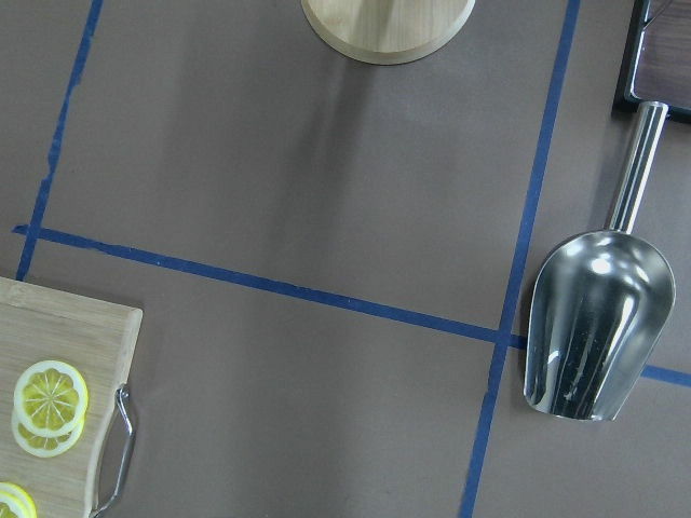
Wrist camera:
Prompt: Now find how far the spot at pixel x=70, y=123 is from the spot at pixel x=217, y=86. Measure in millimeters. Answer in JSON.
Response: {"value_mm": 131}

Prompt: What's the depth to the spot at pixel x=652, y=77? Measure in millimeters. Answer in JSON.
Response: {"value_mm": 395}

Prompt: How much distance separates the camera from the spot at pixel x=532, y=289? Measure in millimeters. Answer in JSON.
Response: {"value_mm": 399}

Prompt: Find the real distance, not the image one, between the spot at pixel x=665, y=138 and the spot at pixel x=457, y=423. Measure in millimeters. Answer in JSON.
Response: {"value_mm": 285}

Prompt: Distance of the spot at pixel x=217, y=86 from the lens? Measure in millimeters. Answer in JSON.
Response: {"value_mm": 424}

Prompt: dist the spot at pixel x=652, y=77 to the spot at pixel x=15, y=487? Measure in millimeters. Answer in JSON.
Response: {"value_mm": 598}

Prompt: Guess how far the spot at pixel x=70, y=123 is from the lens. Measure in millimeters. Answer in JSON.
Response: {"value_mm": 428}

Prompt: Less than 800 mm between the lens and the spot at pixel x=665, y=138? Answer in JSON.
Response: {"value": true}

